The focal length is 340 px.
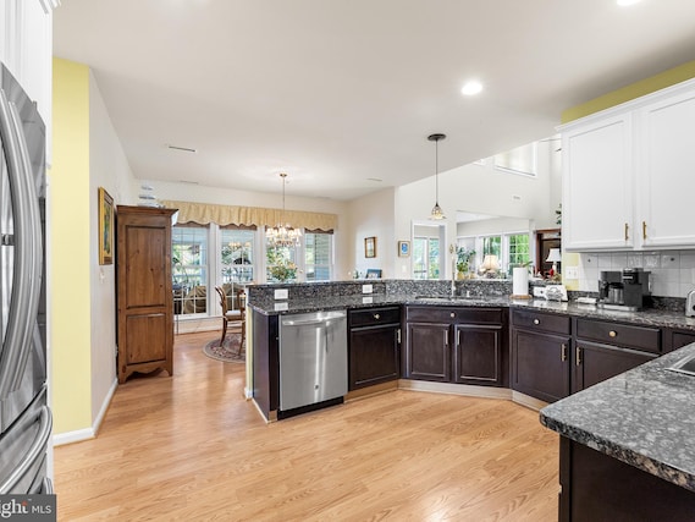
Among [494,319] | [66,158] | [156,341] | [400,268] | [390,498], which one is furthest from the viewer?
[400,268]

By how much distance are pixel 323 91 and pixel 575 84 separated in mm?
1993

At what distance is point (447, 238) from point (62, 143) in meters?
6.10

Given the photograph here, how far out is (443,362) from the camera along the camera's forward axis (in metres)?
3.21

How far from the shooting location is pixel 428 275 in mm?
7586

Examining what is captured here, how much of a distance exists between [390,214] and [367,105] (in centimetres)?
350

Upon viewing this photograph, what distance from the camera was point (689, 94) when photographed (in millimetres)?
2086

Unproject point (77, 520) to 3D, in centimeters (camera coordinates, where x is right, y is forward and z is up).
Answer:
(-133, 175, -128)

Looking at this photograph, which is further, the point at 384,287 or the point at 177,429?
the point at 384,287

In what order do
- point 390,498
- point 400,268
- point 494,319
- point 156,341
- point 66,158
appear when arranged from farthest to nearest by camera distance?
point 400,268 → point 156,341 → point 494,319 → point 66,158 → point 390,498

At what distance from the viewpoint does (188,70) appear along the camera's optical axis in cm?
254

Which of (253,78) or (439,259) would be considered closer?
(253,78)

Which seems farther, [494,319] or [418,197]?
[418,197]

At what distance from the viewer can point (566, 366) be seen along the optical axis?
2502 millimetres

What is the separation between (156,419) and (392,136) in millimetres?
3515

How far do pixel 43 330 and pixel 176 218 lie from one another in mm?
5251

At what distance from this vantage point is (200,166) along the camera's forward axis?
16.9ft

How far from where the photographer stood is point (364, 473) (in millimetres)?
2040

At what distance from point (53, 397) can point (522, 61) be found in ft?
13.0

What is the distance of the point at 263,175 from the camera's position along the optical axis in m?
5.63

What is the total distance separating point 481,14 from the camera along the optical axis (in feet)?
6.13

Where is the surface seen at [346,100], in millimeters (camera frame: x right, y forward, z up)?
(-3, 2976, 1395)

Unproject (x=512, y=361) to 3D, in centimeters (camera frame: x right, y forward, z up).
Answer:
(147, 296, -89)
